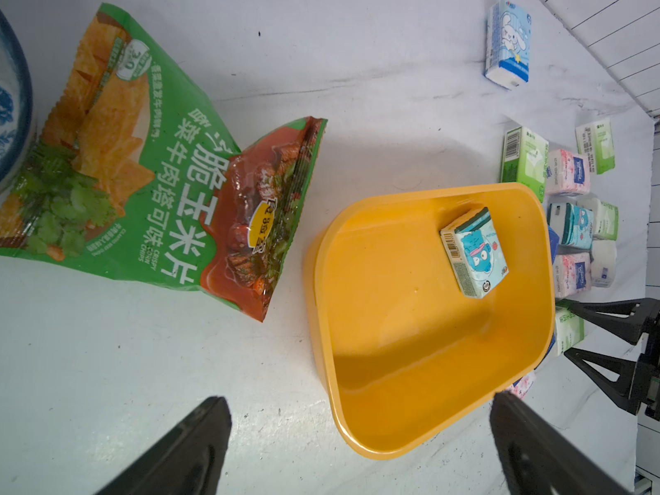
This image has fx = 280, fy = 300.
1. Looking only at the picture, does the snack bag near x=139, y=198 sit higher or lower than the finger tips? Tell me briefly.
The snack bag near x=139, y=198 is higher in the picture.
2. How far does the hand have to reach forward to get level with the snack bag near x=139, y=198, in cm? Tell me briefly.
Approx. 7.0 cm.
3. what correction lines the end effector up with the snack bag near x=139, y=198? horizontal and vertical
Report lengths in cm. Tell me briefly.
About 10.5 cm to the left and 4.7 cm up.
